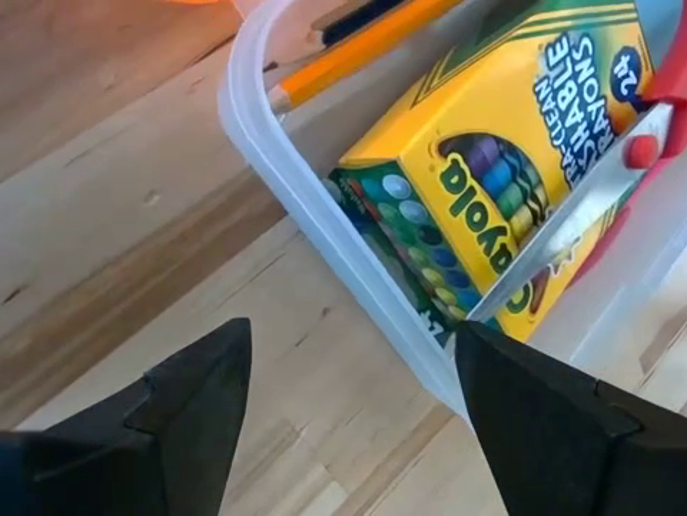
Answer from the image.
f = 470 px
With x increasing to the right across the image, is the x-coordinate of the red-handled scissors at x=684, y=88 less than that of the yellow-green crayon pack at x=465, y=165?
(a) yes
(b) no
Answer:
b
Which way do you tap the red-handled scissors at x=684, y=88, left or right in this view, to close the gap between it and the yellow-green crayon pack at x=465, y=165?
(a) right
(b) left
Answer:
b
